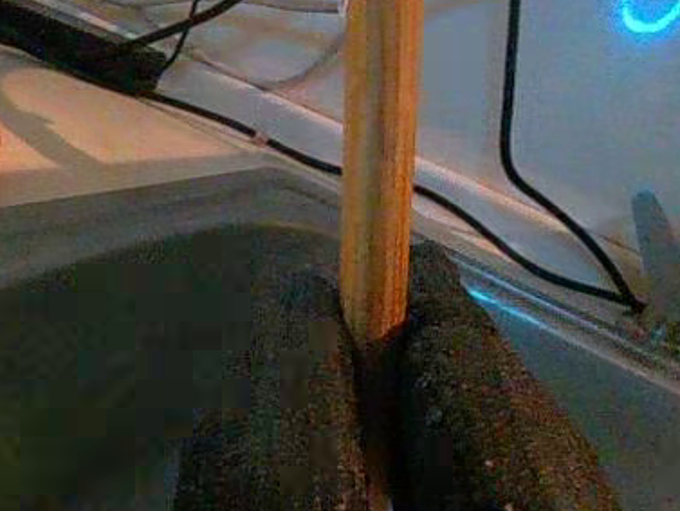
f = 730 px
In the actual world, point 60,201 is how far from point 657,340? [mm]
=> 336 millimeters
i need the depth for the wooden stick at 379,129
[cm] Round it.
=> 8 centimeters
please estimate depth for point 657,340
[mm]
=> 429 millimeters
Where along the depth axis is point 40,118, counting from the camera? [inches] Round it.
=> 16 inches
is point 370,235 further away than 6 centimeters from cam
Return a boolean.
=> true
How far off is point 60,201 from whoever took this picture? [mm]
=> 309 millimeters
